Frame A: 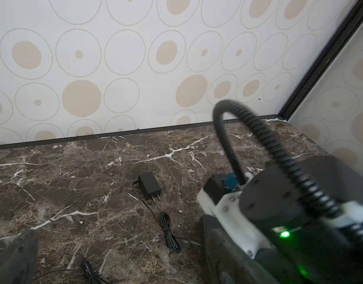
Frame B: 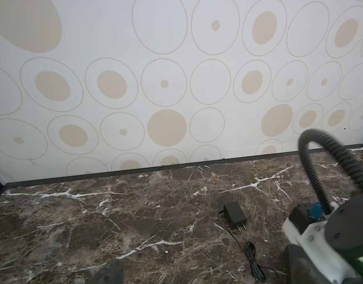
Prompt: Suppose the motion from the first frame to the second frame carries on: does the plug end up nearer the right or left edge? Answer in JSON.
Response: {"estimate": "right"}

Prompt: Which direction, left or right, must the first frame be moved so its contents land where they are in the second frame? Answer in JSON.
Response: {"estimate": "right"}

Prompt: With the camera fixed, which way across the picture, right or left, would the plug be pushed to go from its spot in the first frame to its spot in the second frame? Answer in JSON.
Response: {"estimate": "right"}

